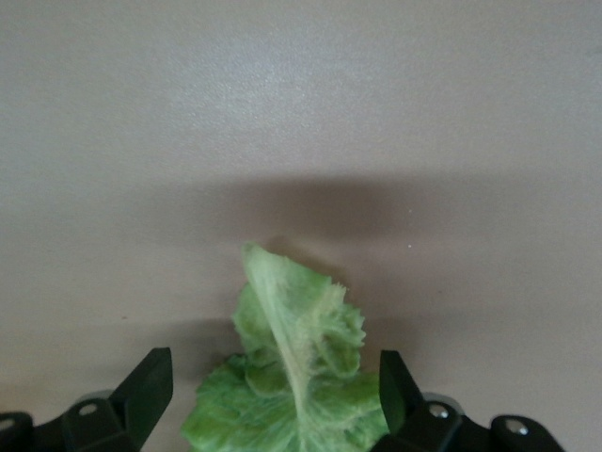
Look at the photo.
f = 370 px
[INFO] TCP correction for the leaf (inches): right: 0.3 / down: 0.7
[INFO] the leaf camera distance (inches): 6.6
